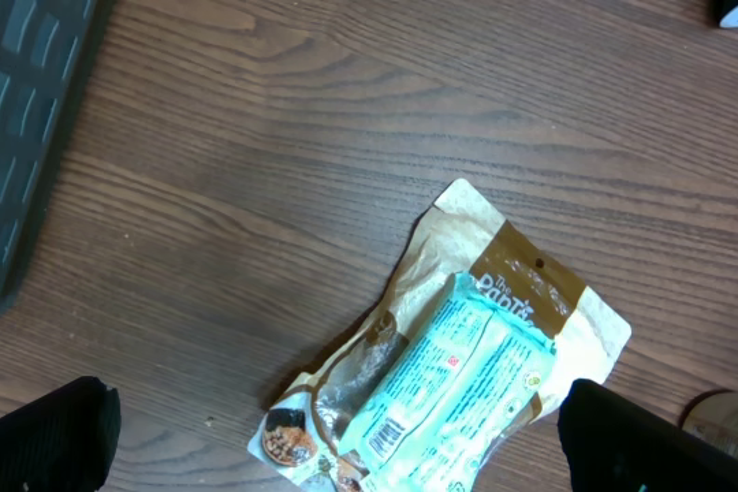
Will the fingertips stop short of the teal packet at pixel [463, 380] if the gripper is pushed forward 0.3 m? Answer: No.
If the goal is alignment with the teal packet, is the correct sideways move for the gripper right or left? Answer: Right.
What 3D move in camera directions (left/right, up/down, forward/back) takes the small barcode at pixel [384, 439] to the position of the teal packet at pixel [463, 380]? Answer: Right 0.044 m, up 0.035 m and back 0.004 m.
